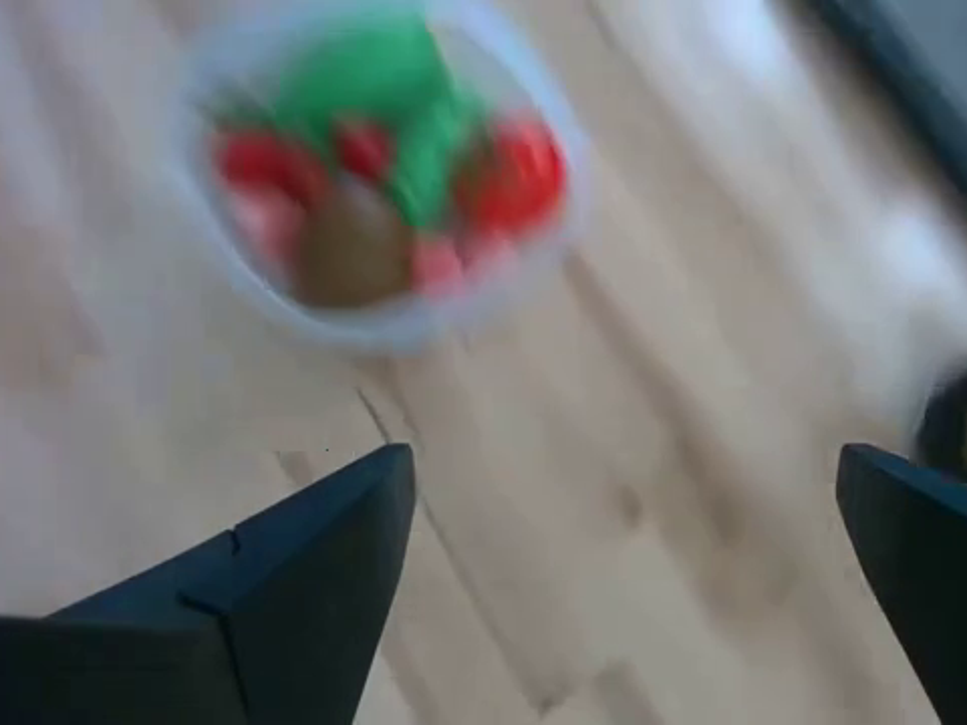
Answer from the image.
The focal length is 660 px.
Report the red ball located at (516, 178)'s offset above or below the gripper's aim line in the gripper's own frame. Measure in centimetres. Up 3.0 cm
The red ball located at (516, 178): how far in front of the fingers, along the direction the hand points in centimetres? 20.6 cm
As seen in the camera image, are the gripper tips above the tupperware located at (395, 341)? No
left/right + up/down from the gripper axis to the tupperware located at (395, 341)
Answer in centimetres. Left 10.0 cm and down 4.4 cm
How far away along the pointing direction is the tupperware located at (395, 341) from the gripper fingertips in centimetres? 19.9 cm
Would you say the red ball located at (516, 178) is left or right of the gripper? Left
